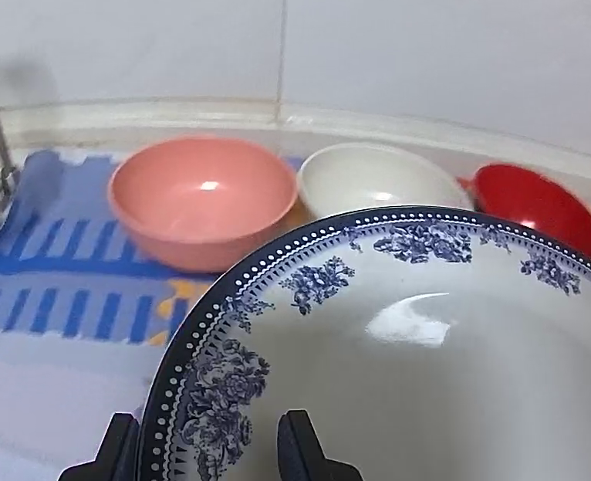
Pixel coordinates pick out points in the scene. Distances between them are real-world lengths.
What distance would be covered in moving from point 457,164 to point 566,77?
0.489 ft

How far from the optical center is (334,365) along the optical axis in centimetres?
14.1

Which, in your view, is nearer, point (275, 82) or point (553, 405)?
point (553, 405)

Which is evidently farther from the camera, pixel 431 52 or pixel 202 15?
pixel 431 52

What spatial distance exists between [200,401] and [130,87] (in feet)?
1.132

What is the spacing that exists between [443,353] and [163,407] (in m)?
0.093

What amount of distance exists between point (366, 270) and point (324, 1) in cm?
27.5

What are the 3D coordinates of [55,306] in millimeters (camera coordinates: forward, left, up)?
(284, 158, -42)

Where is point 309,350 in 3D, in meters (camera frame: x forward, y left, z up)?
(0.142, -0.005, -0.033)

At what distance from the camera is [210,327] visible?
13.4 centimetres

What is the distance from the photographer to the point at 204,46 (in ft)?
1.215

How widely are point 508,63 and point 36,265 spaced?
0.434 m

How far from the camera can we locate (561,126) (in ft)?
1.390

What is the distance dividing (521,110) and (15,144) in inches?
19.19

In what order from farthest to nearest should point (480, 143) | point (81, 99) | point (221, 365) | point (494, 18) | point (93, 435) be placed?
point (480, 143)
point (81, 99)
point (494, 18)
point (93, 435)
point (221, 365)

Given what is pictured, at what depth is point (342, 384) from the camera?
0.453 feet

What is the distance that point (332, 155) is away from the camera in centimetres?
36.7

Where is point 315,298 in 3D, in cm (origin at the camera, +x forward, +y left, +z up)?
(15.3, -0.6, -1.9)

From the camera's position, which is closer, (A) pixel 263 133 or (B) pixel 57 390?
(B) pixel 57 390

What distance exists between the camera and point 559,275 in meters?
0.176

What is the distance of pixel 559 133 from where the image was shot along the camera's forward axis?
43.1 centimetres

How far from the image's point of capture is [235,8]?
0.349m

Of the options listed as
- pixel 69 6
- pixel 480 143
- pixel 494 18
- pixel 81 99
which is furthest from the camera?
pixel 480 143
